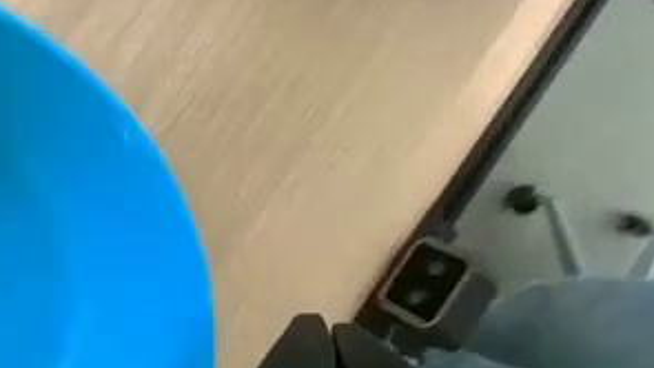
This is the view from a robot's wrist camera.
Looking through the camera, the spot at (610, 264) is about 1.5 metres away.
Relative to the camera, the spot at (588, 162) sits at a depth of 1.4 metres.
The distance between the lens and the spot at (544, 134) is 1.4 metres.
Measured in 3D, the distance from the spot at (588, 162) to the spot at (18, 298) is 1.4 metres.
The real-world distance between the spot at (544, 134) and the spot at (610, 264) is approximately 0.4 metres.
